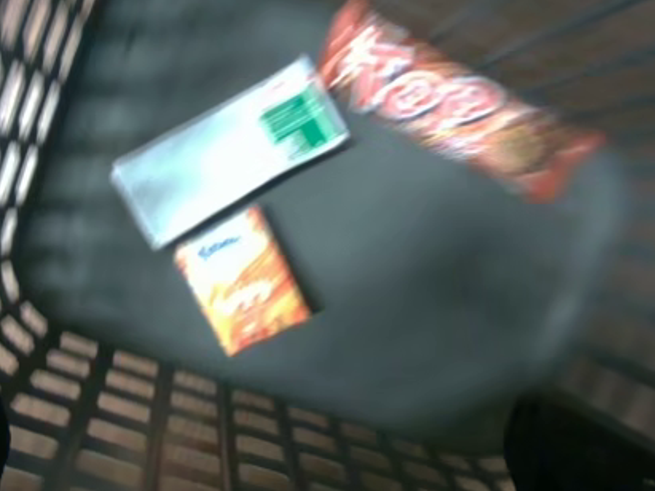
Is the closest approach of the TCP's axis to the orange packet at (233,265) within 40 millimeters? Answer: Nope
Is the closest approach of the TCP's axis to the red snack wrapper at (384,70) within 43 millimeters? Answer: Nope
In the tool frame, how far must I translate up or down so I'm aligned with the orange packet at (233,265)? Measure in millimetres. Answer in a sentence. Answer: It's 75 millimeters down in the gripper's frame.
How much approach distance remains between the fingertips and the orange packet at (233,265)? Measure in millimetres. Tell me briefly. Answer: Around 192 millimeters forward.
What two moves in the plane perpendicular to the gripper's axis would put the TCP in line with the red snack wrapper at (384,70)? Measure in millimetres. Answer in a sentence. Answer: It's 76 millimeters right and 27 millimeters up.
